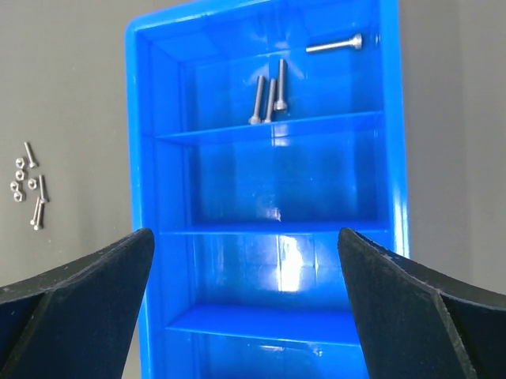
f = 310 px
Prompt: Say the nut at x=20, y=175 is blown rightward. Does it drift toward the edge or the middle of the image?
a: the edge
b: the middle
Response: b

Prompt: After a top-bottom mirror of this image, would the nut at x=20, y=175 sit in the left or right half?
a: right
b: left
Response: b

